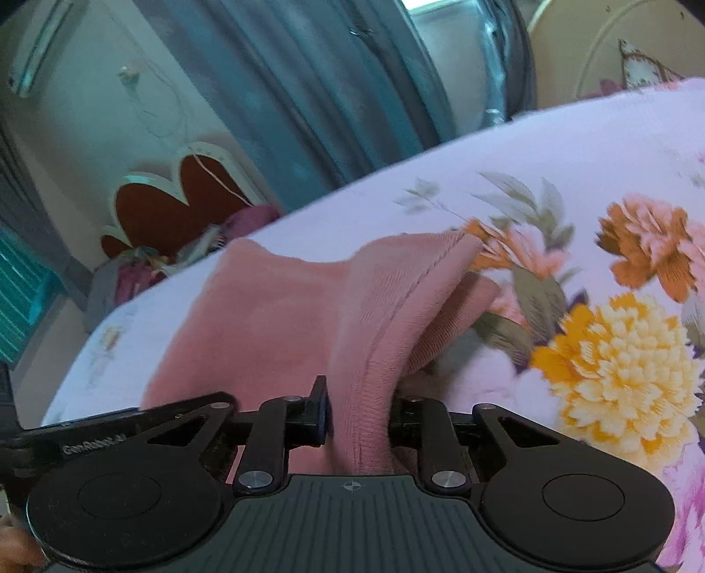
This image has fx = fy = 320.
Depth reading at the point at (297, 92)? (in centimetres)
102.6 cm
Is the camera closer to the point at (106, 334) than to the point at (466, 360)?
no
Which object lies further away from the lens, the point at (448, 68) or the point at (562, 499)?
the point at (448, 68)
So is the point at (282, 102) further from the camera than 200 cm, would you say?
no
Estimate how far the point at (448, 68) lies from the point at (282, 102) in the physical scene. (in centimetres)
62.5 cm
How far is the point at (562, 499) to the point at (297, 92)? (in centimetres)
130.0 cm
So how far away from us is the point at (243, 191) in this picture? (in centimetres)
143.2 cm
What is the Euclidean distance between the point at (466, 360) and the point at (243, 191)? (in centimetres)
146.6 cm
